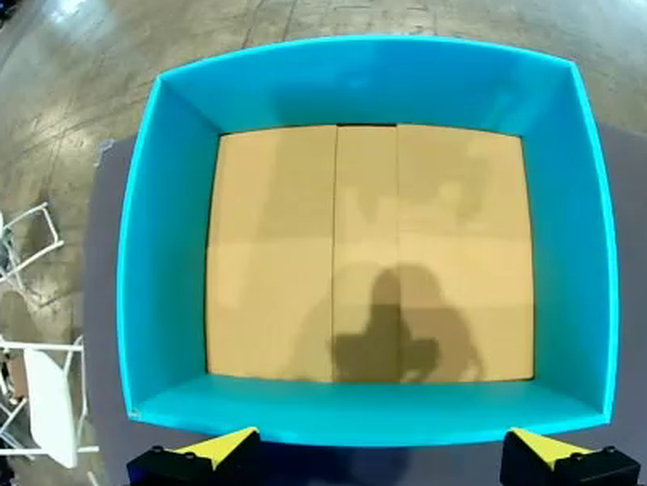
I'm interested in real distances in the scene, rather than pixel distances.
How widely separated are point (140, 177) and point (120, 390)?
29.5 cm

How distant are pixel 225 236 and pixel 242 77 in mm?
171

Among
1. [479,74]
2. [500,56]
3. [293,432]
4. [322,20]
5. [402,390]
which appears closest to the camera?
[293,432]

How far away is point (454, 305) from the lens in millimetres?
314

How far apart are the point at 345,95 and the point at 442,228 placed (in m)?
0.168

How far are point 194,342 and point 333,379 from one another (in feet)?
0.505

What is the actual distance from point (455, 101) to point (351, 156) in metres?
0.124

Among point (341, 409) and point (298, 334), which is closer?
point (341, 409)

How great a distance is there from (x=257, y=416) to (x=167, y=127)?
0.871 feet

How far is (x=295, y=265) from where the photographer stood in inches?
13.78

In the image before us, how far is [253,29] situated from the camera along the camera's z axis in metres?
1.290

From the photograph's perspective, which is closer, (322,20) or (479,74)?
(479,74)

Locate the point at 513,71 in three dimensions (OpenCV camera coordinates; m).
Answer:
(0.152, -0.158, 0.234)

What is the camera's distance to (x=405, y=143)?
0.354m

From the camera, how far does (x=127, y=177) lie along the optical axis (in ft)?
1.387

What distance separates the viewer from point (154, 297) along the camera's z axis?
273 millimetres

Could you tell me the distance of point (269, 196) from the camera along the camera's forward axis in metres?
0.369

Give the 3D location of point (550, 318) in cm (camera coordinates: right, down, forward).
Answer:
(21.4, 6.5, 26.4)

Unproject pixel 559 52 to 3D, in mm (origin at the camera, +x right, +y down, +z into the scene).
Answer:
(968, -930, 1071)

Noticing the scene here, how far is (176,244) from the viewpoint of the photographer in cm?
31.6

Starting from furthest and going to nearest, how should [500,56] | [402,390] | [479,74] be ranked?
[402,390]
[479,74]
[500,56]

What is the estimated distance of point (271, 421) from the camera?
0.706ft

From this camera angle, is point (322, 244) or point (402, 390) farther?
point (322, 244)
